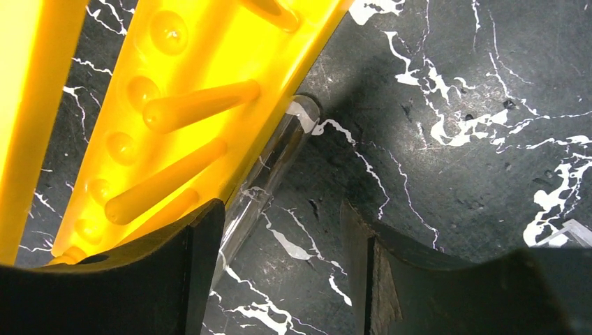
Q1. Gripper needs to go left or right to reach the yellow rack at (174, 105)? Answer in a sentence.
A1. Horizontally, the yellow rack at (174, 105) is offset from the gripper to the left.

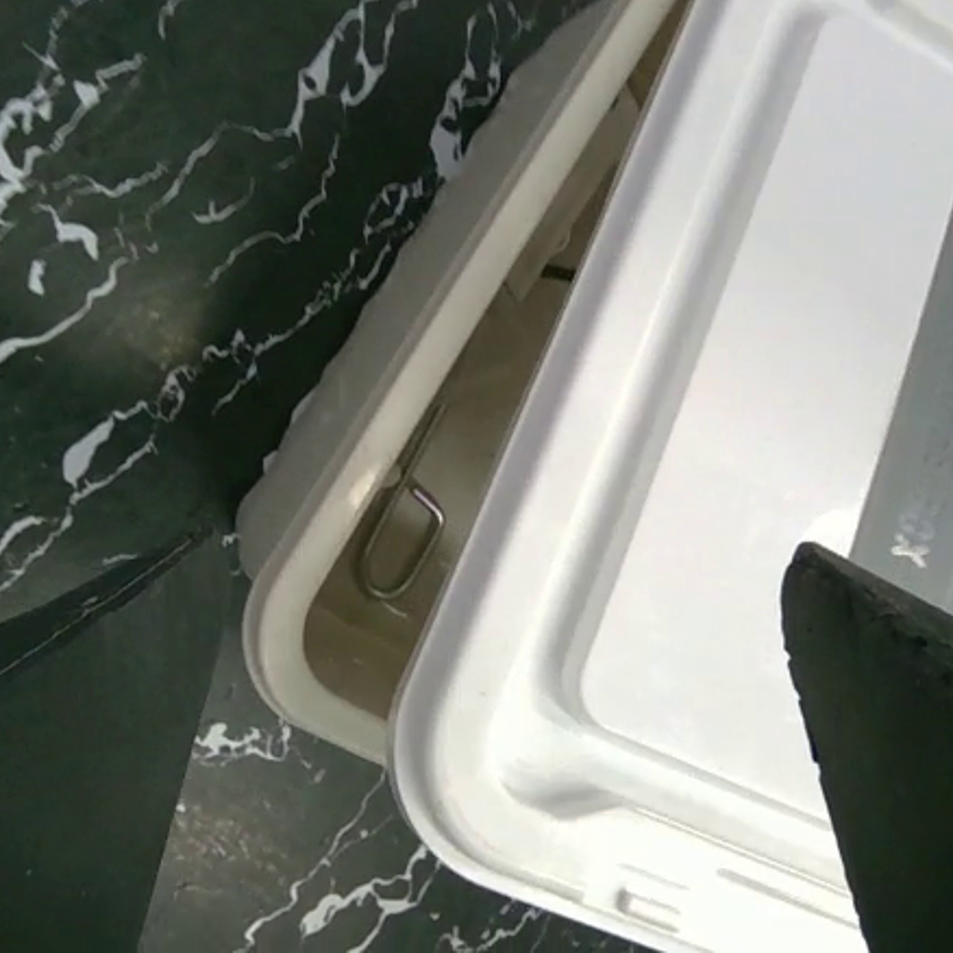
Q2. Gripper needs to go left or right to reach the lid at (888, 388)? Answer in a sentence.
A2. Horizontally, the lid at (888, 388) is offset from the gripper to the right.

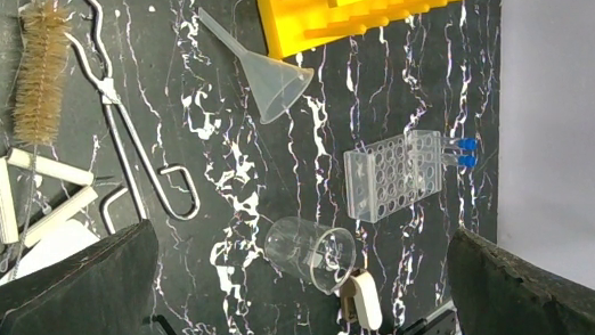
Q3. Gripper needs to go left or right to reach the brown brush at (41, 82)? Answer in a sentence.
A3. Horizontally, the brown brush at (41, 82) is offset from the gripper to the left.

